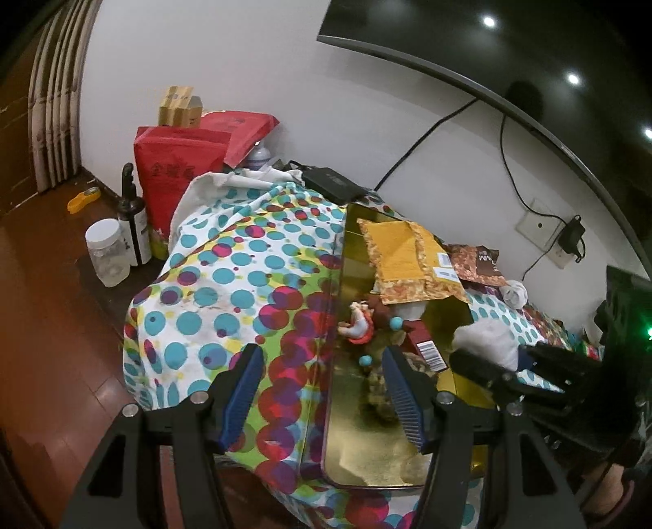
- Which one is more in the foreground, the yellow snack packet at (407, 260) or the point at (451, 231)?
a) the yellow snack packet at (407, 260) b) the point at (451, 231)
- a)
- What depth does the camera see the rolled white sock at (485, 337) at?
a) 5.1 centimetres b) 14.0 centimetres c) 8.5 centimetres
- b)
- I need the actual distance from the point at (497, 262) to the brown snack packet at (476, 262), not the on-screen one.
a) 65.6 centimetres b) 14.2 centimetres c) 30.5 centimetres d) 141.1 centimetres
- b)
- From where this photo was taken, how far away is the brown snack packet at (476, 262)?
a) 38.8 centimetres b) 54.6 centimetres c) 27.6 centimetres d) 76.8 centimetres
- a)
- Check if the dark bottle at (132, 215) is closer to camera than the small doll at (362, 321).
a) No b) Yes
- a)
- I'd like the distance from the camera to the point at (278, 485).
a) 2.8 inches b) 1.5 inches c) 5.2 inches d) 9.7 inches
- c)
